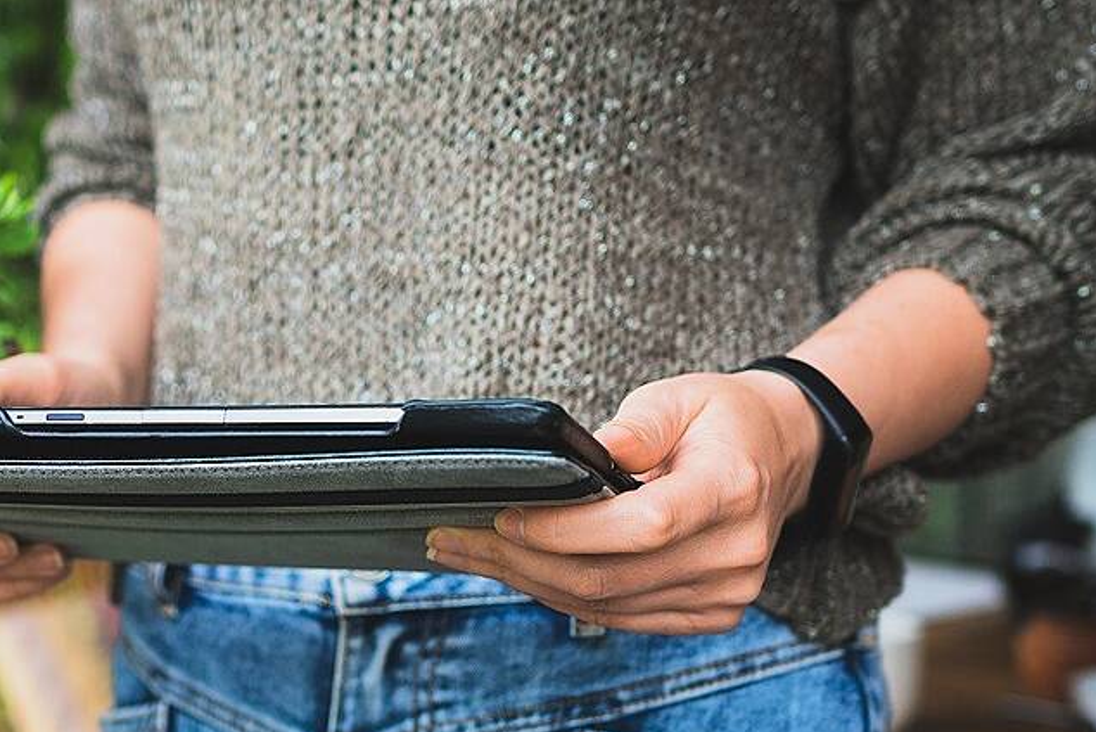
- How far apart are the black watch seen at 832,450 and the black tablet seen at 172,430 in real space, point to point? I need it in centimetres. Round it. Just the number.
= 21
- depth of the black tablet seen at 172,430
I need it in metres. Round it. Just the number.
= 0.65
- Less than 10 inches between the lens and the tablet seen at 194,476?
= no
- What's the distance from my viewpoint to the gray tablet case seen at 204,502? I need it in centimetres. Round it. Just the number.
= 68
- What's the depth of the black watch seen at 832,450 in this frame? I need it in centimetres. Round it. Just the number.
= 74
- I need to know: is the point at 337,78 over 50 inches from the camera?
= no
